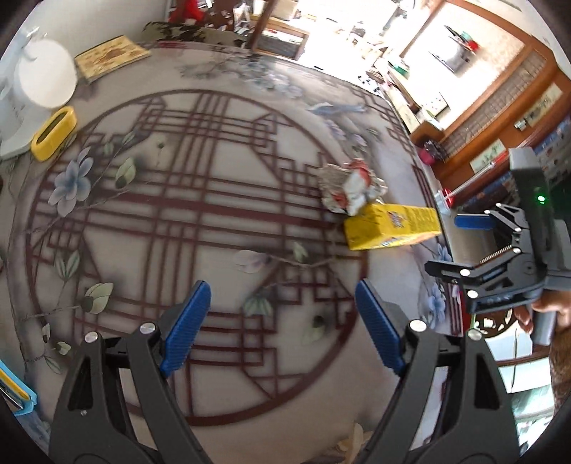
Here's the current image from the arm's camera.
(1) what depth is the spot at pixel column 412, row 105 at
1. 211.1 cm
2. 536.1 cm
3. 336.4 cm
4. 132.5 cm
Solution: 1
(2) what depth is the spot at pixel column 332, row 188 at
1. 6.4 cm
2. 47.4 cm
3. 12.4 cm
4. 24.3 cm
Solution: 4
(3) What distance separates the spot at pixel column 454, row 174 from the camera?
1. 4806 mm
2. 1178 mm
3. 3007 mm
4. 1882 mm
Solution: 4
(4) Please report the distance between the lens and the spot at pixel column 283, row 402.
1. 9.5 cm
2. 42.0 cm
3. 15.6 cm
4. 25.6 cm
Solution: 3
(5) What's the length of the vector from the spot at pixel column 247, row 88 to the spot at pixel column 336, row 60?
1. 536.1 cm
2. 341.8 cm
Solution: 2
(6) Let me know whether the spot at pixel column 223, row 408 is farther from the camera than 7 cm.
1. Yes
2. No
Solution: 1
